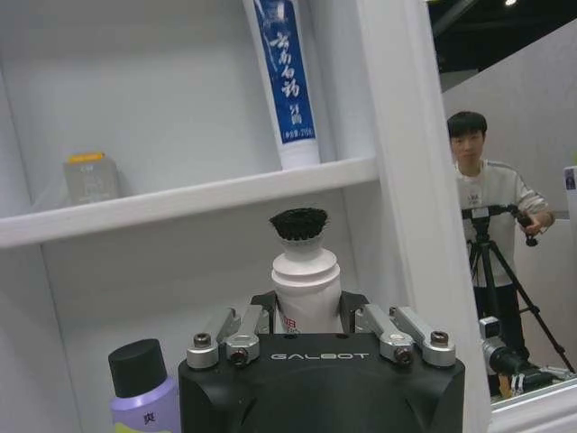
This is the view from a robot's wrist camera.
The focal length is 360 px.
Range to point [109, 269] in cm? Tell me briefly.

Close to 30.4 cm.

Has the blue label near [286, 82] got more than 21 cm of space between it and the camera? Answer yes or no.

Yes.

I'm trying to figure out if point [372, 256] or point [418, 74] is closer to the camera. Which? Answer in a sentence.

It looks like point [418, 74] is nearer.

distance camera the purple bottle near [143, 397]
Give it in cm. Tell me briefly.

23.0 cm from the camera.

